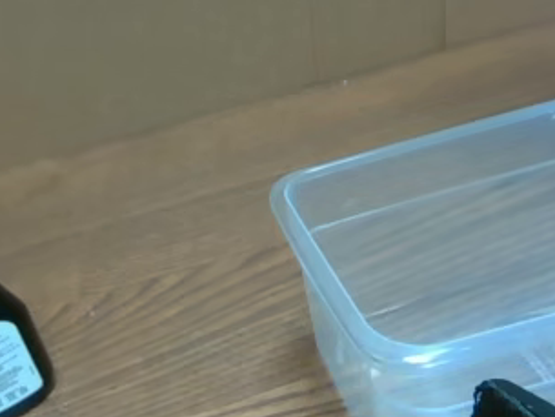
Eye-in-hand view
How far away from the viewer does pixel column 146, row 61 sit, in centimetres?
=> It's about 56.7 centimetres away.
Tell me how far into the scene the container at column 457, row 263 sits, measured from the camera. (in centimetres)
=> It's roughly 37.1 centimetres from the lens.
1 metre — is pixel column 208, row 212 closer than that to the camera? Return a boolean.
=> True
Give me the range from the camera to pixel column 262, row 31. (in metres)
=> 0.591 metres, roughly.
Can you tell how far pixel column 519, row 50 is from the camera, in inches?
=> Approximately 24.7 inches.
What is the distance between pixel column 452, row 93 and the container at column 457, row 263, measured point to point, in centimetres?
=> Somewhere around 24.4 centimetres.
